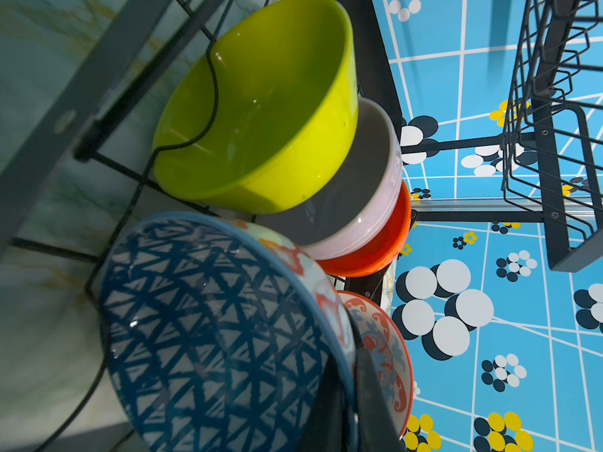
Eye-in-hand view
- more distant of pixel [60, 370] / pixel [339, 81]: pixel [60, 370]
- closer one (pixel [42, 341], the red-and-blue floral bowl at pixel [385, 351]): pixel [42, 341]
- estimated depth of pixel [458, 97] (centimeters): 36.2
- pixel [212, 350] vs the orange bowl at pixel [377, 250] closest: pixel [212, 350]
